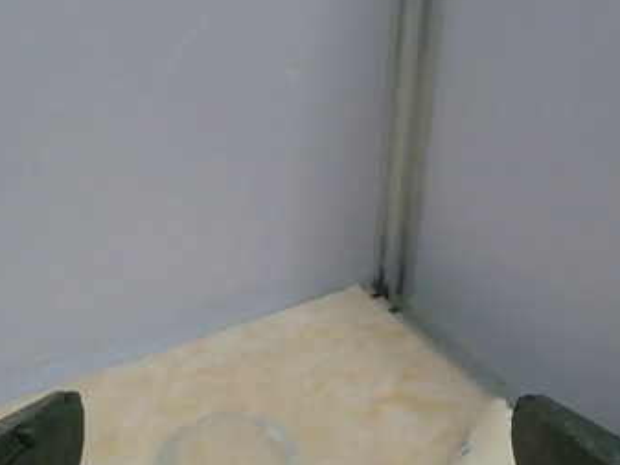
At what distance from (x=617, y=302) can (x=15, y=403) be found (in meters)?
0.476

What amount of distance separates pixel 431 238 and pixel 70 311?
0.338 metres

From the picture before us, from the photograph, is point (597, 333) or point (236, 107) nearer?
point (597, 333)

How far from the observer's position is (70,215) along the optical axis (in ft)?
1.826

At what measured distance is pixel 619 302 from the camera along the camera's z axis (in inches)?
20.53

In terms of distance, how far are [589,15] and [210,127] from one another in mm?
287

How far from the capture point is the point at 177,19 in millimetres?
541

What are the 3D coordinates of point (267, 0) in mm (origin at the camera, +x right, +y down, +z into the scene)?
(-32, -174, 570)

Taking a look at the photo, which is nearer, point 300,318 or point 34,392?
point 34,392

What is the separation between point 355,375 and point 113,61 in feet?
1.012

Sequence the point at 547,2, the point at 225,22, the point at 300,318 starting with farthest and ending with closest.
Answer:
the point at 300,318 > the point at 225,22 > the point at 547,2

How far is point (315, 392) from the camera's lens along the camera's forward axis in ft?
1.905

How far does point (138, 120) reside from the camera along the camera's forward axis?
0.555 m

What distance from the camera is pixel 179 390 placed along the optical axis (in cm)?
58.4

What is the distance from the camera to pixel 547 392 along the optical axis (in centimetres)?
60.7

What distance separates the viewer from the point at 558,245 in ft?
1.840

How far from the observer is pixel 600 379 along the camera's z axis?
551mm

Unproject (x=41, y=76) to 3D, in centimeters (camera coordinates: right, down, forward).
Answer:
(-18.4, -10.6, 50.7)

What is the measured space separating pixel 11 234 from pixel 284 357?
240 millimetres

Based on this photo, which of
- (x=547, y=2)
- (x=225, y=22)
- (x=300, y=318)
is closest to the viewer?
(x=547, y=2)

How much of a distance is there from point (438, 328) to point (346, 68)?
26.9 cm

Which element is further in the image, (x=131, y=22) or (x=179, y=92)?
(x=179, y=92)

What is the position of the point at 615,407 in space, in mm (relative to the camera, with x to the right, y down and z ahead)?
(237, 135, 543)
